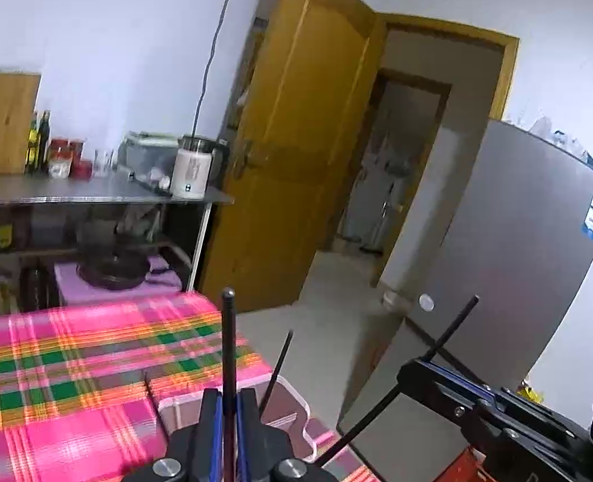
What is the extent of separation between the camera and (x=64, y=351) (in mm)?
433

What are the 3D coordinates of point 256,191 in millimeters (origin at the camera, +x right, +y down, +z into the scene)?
(-188, -241, 1681)

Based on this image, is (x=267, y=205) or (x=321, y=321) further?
(x=321, y=321)

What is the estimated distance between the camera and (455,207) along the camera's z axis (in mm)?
2701

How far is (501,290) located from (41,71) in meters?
1.882

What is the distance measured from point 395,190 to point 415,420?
3370mm

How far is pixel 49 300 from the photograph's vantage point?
51.17 inches

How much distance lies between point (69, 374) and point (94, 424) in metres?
0.100

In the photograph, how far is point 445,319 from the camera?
1.093 m

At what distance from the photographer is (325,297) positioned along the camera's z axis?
8.671ft

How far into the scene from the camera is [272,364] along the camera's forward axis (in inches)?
66.03

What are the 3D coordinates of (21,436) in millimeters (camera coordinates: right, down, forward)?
(-322, 221, 269)

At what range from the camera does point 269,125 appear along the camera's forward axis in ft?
5.163

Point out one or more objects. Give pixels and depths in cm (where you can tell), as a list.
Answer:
- dark chopstick (228, 354)
- kettle (195, 173): 130.7 cm
- steel shelf (76, 197): 101.7 cm

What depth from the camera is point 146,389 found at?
43.1 centimetres

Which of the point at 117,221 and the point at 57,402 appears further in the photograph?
the point at 117,221

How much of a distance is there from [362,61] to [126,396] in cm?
198.3

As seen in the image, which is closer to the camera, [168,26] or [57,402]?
[57,402]
